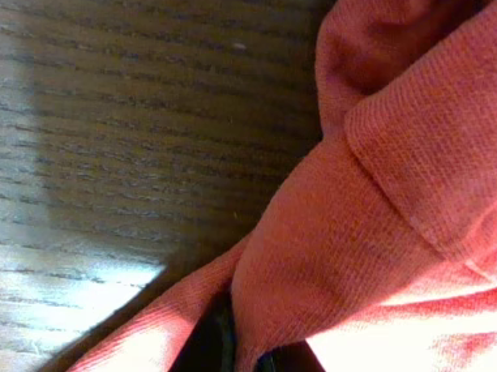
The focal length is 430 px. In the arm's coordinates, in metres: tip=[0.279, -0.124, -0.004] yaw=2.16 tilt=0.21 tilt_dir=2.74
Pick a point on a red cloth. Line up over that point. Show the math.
Red cloth: at (446, 246)
Where the gripper would land: (236, 292)
Gap right in the picture ≈ 0.040 m
Gap up in the picture ≈ 0.020 m
Picture right, in the arm's axes = (cos(yaw), sin(yaw)) = (cos(2.16), sin(2.16)) = (-0.556, 0.831)
Picture up, in the arm's axes = (-sin(yaw), cos(yaw)) = (-0.831, -0.556)
Move = gap right × picture right + gap up × picture up = 0.040 × (-0.556, 0.831) + 0.020 × (-0.831, -0.556) = (-0.039, 0.022) m
New position = tip + move = (0.279, -0.124) + (-0.039, 0.022) = (0.240, -0.102) m
Distance to move = √((-0.039)² + 0.022²) = 0.045 m
Lined up already (within 0.02 m)? 0.045 ≥ 0.02, so no
